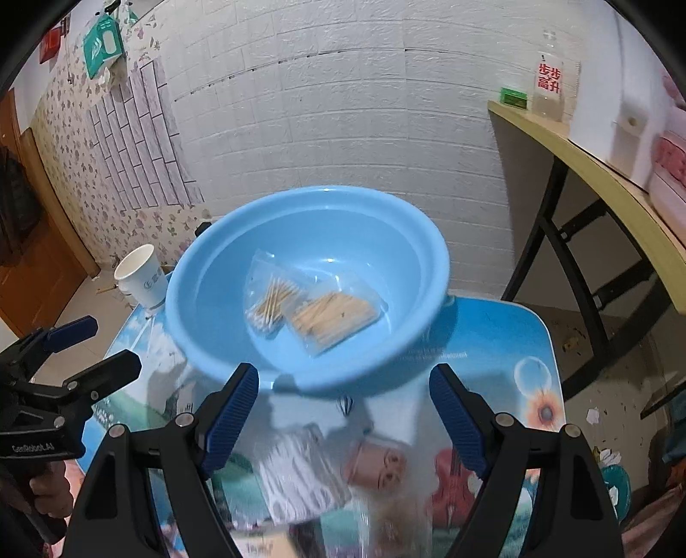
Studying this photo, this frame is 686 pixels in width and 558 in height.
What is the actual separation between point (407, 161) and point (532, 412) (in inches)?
24.18

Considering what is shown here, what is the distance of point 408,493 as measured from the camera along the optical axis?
160mm

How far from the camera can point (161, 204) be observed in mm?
899

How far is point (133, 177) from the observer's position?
807mm

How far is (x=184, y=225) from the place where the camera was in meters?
0.969

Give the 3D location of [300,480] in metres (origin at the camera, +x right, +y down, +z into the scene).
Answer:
(-0.032, 0.140, 0.158)

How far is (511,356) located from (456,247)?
591 millimetres

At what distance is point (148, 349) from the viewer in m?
0.279

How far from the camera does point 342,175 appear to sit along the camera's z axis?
0.673 m

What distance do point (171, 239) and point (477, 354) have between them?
4.315 feet

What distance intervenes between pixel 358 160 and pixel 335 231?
16.30 inches

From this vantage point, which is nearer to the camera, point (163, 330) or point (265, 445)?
point (265, 445)

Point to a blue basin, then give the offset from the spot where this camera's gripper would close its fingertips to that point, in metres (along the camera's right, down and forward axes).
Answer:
(206,326), offset (-0.126, -0.007, 0.085)

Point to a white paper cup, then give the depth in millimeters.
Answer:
(144, 274), 270 millimeters

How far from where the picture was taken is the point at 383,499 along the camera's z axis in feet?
0.523

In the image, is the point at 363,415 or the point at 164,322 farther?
the point at 164,322

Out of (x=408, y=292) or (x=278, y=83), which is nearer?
(x=408, y=292)

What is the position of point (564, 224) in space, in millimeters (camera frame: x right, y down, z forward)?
(511, -160, 433)

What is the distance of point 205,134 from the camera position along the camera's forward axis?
0.630m
